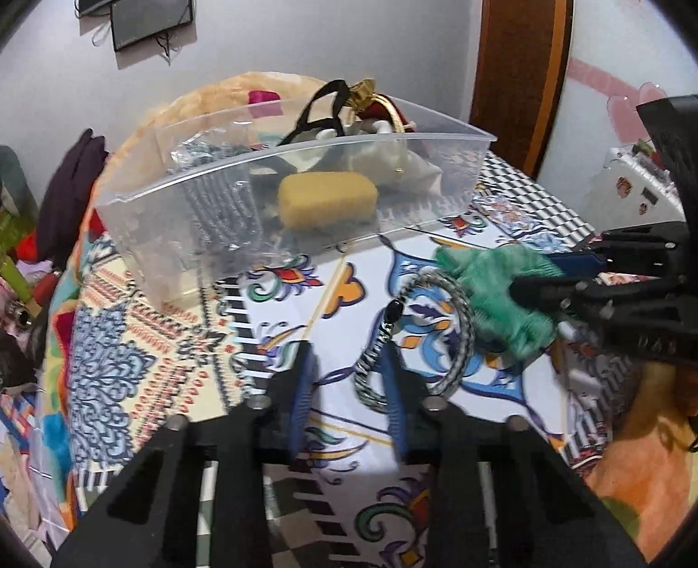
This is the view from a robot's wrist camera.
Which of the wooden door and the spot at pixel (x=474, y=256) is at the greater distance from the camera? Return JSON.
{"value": "wooden door"}

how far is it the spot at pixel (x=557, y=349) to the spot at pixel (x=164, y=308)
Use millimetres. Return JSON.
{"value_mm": 241}

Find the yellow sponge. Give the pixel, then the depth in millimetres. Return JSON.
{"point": [328, 200], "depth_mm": 154}

